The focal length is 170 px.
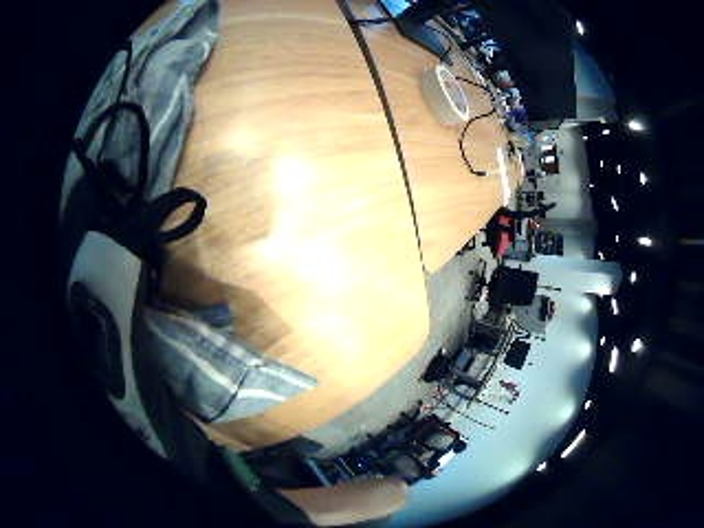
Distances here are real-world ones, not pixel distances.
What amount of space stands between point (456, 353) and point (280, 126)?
3233mm

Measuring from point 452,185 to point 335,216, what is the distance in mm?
248

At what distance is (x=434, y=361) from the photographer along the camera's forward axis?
1706 millimetres

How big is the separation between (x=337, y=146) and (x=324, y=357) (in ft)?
0.438

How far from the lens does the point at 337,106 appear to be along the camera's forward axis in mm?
89

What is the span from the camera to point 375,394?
1.237 meters

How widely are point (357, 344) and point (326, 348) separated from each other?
2.4 centimetres

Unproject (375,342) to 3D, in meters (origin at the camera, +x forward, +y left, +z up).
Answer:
(0.120, -0.015, -0.079)

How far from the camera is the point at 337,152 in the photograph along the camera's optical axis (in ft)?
0.304

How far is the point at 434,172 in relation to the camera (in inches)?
8.87

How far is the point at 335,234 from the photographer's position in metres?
0.096

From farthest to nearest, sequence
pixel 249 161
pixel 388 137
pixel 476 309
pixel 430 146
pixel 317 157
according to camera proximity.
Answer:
pixel 476 309 > pixel 430 146 > pixel 388 137 > pixel 317 157 > pixel 249 161

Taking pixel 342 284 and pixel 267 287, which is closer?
pixel 267 287

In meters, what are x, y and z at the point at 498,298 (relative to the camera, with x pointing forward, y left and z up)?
(1.614, -1.744, -0.706)

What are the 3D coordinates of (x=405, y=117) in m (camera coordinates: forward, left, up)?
(0.190, -0.067, 0.164)

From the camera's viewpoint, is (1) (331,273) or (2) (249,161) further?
(1) (331,273)

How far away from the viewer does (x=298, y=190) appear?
0.082 m

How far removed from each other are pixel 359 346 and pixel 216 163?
14.1 cm

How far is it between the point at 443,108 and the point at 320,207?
0.271 m

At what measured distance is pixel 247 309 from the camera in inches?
2.81

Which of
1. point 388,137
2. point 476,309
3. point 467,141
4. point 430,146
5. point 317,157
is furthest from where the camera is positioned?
point 476,309

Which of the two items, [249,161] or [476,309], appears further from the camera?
[476,309]

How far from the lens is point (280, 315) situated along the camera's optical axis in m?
0.081
